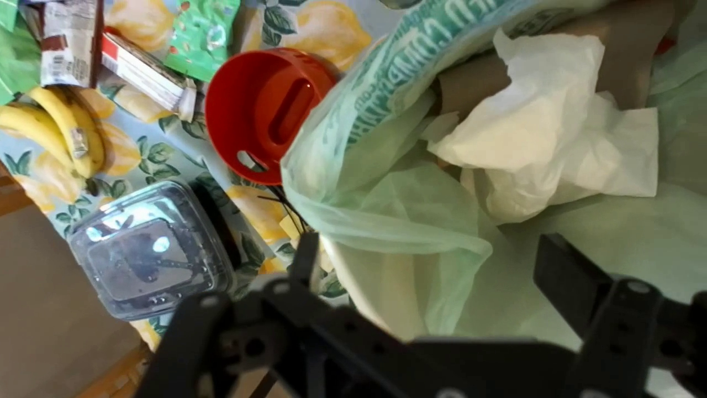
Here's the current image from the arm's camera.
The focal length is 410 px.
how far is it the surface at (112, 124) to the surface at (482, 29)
Approximately 49 cm.

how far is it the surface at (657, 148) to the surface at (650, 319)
Approximately 26 cm.

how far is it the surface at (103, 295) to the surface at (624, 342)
Approximately 60 cm.

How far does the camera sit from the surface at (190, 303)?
That's 11 cm.

